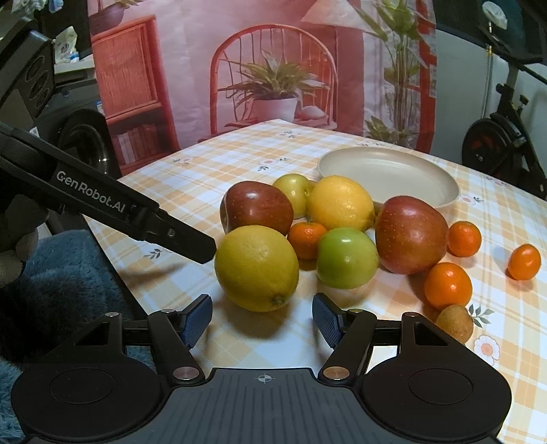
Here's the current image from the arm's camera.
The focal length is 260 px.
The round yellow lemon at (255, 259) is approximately 4.8 cm in width.
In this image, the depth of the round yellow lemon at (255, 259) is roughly 13.4 cm.
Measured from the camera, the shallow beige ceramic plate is 33.8 cm away.
